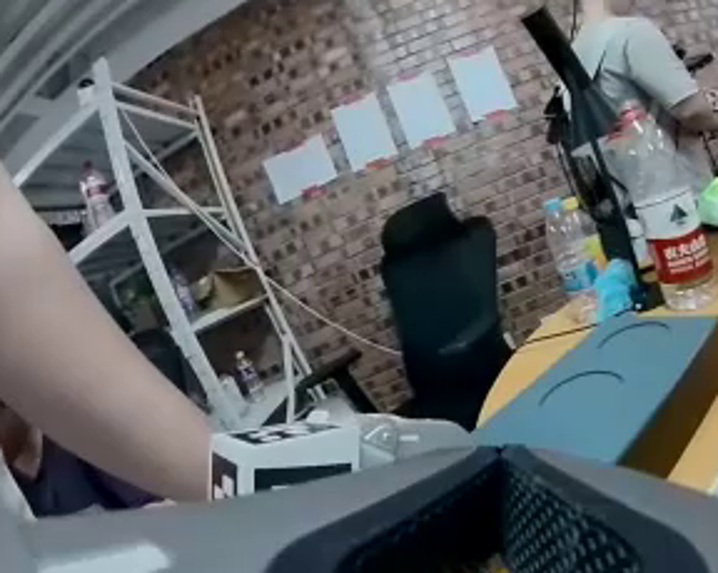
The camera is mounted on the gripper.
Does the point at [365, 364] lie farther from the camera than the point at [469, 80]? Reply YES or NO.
YES
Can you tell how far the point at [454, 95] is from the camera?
roughly 1.46 metres
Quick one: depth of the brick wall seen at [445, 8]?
roughly 1.40 metres
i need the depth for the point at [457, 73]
roughly 1.44 metres
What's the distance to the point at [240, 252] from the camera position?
roughly 1.71 metres
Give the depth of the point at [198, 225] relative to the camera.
roughly 1.81 metres
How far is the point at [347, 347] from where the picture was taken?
roughly 1.82 metres
